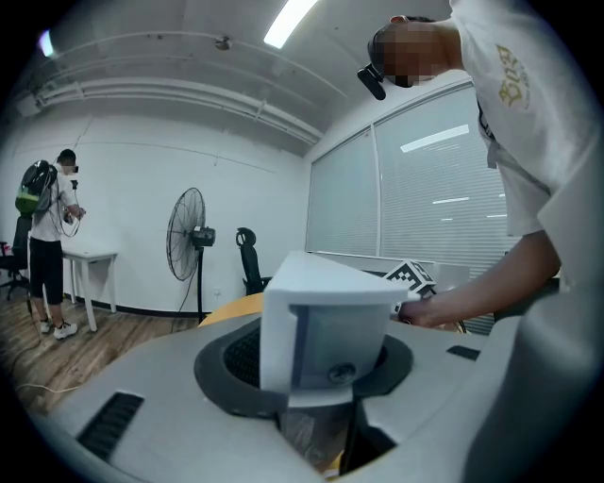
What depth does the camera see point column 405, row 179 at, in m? 0.946 metres
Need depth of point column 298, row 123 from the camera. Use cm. 168.3 centimetres
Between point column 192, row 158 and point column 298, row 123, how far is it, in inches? 59.7 inches
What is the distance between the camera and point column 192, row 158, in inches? 57.0 inches
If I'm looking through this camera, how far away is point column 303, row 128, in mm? 1796 millimetres
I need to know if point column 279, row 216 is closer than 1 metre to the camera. no
